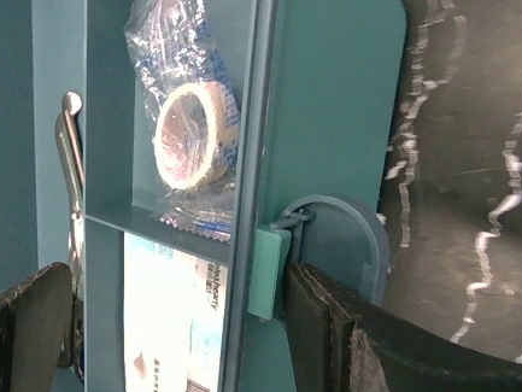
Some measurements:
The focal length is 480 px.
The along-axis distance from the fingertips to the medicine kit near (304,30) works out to 0.05 m.
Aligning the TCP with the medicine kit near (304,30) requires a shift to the right.
